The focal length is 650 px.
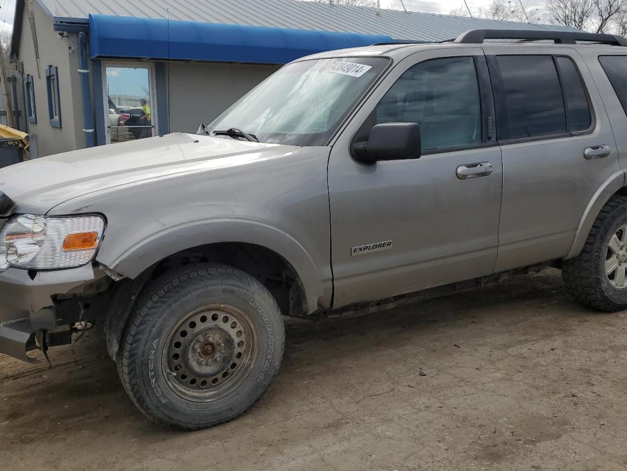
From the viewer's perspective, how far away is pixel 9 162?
47.1 feet

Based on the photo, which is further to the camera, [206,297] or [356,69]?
[356,69]

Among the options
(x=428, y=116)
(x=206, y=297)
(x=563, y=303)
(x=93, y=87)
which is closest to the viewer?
(x=206, y=297)

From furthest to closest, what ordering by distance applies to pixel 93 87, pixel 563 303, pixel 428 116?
1. pixel 93 87
2. pixel 563 303
3. pixel 428 116

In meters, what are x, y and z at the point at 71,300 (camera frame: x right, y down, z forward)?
(-1.19, 0.32, 3.24)

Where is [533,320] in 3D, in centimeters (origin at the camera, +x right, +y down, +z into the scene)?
(170, 65, 501)

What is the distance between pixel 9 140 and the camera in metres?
14.5

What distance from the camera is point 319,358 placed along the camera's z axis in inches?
173

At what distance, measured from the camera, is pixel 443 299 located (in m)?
5.61

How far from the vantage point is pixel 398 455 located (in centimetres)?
314

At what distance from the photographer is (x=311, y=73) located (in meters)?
4.39

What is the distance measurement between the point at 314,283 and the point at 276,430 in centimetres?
81

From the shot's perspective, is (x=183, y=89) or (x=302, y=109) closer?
(x=302, y=109)

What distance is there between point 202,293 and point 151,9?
12.4m

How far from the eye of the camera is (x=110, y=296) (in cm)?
343

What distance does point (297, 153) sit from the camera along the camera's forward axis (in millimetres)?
3635

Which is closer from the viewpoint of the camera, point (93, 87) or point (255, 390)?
point (255, 390)

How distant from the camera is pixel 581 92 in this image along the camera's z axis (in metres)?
4.70

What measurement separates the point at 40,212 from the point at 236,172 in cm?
97

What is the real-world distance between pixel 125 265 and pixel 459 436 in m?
1.86

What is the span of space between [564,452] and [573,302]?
247cm

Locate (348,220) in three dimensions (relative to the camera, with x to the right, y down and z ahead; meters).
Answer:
(0.20, -0.09, 3.69)

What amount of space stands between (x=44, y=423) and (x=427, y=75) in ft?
9.91
